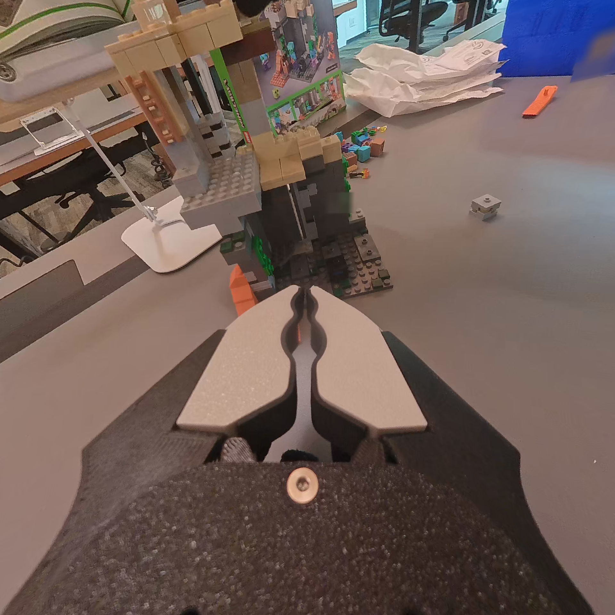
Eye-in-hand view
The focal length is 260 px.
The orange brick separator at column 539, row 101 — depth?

About 0.338 m

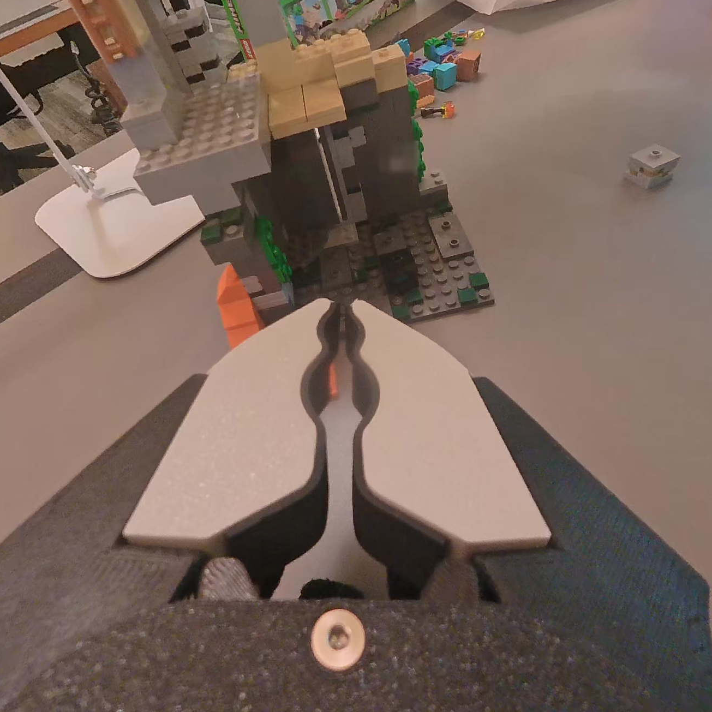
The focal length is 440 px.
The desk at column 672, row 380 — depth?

About 0.171 m

